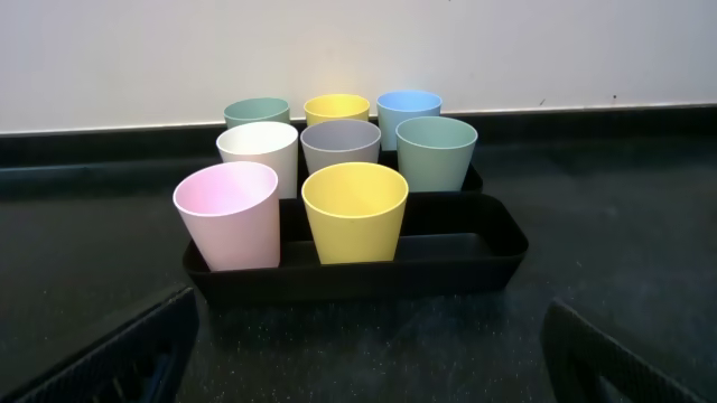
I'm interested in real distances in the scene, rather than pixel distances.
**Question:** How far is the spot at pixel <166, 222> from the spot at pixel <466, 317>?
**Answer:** around 12.3 in

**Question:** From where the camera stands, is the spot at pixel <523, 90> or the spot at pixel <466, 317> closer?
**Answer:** the spot at pixel <466, 317>

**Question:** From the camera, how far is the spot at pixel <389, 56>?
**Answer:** around 17.3 in

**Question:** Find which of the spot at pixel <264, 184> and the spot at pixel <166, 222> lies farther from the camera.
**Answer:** the spot at pixel <166, 222>

